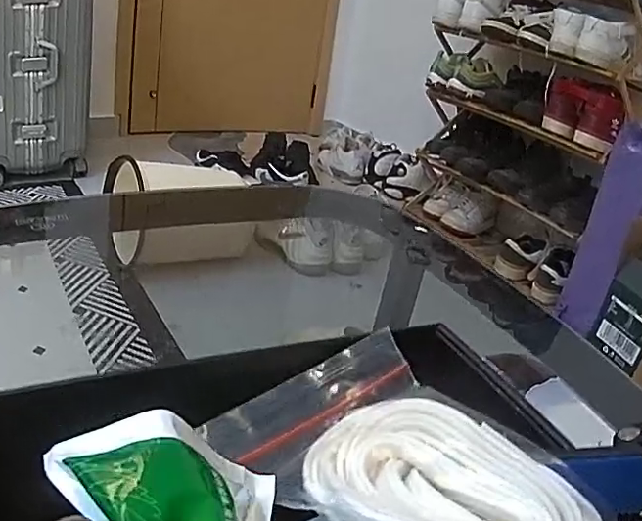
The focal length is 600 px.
(1) I'd like the distance from the camera to the spot at pixel (359, 64). Measure in centimeters. Just the number.
Solution: 249
(2) For the spot at pixel (225, 143) and the spot at pixel (340, 491), whose distance to the camera is larger?
Solution: spot at pixel (225, 143)
(3) Tell me how far into the scene the spot at pixel (544, 137) sits, measured from the camera. Measure in centimeters. Just the number.
Solution: 152
(4) Report the depth value at the spot at pixel (412, 22). Measure in centimeters. Just the number.
Solution: 221
(5) Pick the farther one: the spot at pixel (377, 301) or the spot at pixel (189, 75).
Solution: spot at pixel (189, 75)
